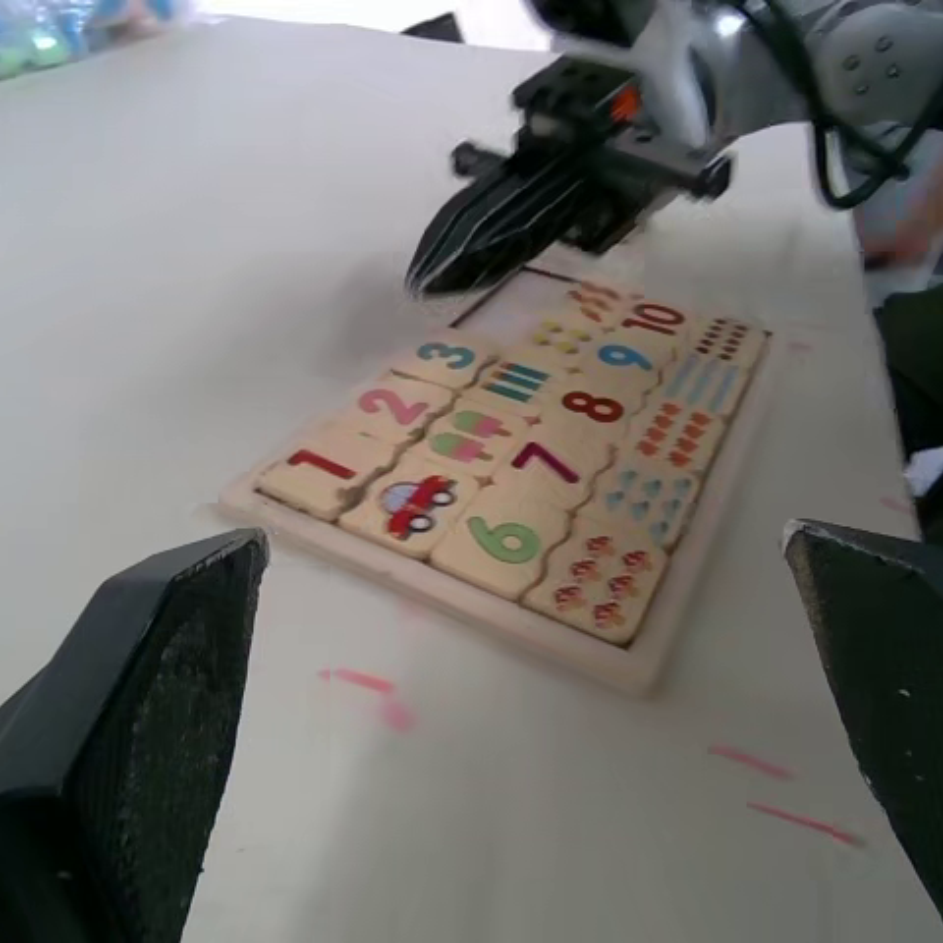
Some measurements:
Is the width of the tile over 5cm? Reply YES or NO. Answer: NO.
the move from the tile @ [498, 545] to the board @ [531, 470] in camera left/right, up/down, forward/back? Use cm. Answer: Right 1.2cm, up 2.0cm and forward 2.6cm.
